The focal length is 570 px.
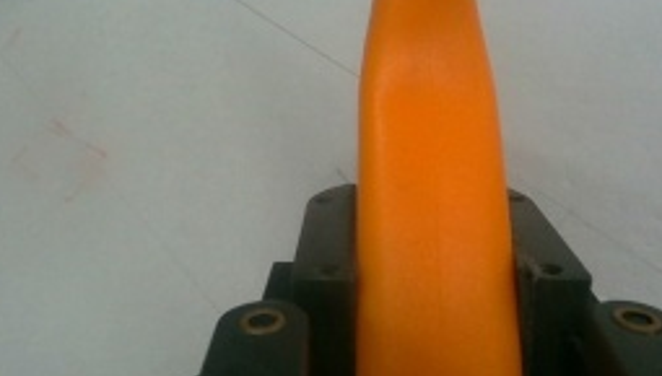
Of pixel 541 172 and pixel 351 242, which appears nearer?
pixel 351 242

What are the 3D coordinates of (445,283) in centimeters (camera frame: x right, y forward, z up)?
(1.6, 7.7, -1.3)

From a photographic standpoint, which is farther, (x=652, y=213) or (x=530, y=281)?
(x=652, y=213)

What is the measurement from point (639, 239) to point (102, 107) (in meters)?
0.210

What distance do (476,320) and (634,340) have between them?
20 mm

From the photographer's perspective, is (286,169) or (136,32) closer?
(286,169)

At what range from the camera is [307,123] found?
20.6 cm

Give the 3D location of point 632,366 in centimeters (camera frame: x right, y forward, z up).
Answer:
(3.3, 5.9, -2.0)

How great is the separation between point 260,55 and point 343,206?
0.474 ft

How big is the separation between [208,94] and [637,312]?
189mm

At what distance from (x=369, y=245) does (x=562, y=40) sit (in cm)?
14.1

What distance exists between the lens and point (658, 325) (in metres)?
0.067

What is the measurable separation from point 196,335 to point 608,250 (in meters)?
0.126

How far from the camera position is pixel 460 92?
0.089 metres

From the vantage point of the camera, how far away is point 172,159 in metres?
0.218

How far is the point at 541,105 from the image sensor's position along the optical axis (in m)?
0.179

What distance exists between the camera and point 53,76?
26.6 centimetres

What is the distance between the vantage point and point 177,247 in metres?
0.198

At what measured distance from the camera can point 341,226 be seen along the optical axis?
3.60 inches

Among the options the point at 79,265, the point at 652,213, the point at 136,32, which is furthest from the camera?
the point at 136,32

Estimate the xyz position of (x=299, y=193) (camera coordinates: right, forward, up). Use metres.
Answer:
(-0.010, 0.192, -0.002)

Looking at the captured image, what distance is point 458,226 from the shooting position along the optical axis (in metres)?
0.081

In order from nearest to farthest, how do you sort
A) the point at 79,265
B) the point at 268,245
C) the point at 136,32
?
the point at 268,245
the point at 79,265
the point at 136,32
